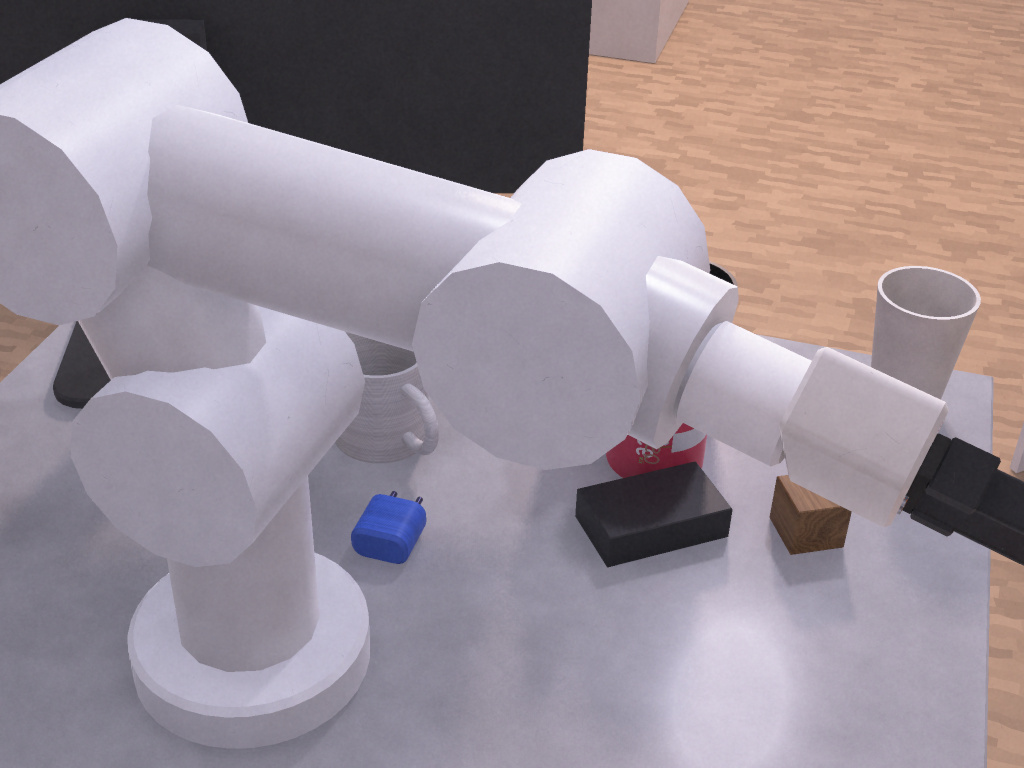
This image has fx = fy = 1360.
The camera sees the charger seen at x=389, y=528 at a depth of ninety-one centimetres.
The camera sees the spot at pixel x=208, y=503 at a depth of sixty-eight centimetres.
In this image, the mug seen at x=389, y=407 is behind the spot at pixel x=62, y=747 by roughly nineteen centimetres.
Seen from the camera, of the spot at pixel x=233, y=505 and the cup seen at x=917, y=336 the further one is the cup seen at x=917, y=336.
The cube seen at x=807, y=518 and the cup seen at x=917, y=336 are eighteen centimetres apart.
The cube seen at x=807, y=518 has a depth from the camera of ninety-two centimetres.
From where the picture was taken, the spot at pixel x=822, y=250 is about two hundred fifty-one centimetres away.
The depth at the spot at pixel x=268, y=281 is sixty-four centimetres.
